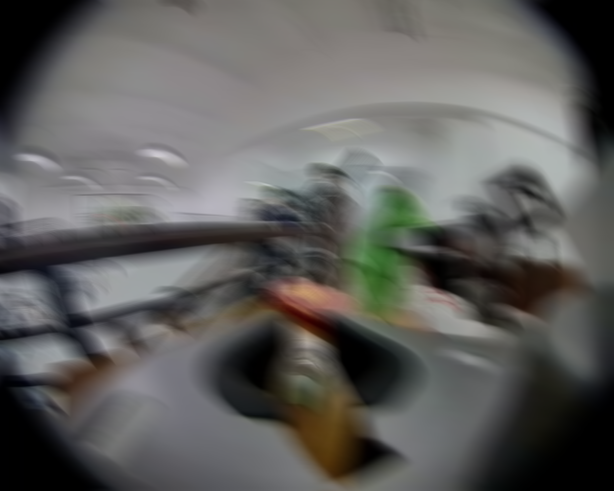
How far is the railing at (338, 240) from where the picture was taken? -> The distance from the camera to the railing at (338, 240) comes out to 4.2 feet.
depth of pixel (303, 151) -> The estimated depth of pixel (303, 151) from the camera is 11.0 feet.
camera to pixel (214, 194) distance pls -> Along the camera's viewing axis, pixel (214, 194) is 9.8 feet out.
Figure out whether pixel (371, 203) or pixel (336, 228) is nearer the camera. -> Of pixel (336, 228) and pixel (371, 203), the camera is closer to pixel (336, 228).
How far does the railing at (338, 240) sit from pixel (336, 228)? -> The estimated distance from the railing at (338, 240) to pixel (336, 228) is 0.5 feet.
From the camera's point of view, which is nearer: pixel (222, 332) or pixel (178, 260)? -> Of pixel (222, 332) and pixel (178, 260), the camera is closer to pixel (222, 332).
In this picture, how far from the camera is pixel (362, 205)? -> Looking through the camera, pixel (362, 205) is about 9.7 feet away.
